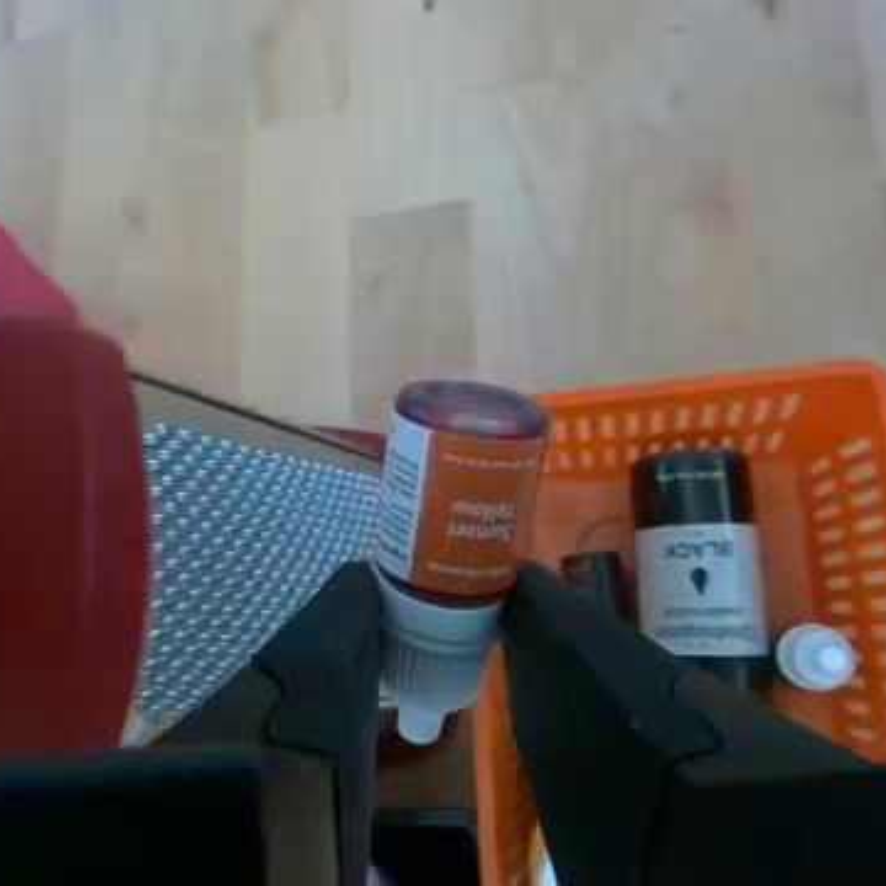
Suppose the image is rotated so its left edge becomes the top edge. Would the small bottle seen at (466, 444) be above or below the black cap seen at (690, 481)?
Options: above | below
above
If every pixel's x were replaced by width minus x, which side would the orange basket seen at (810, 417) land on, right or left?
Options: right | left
left
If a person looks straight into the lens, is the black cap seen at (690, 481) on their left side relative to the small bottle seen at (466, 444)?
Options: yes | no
yes
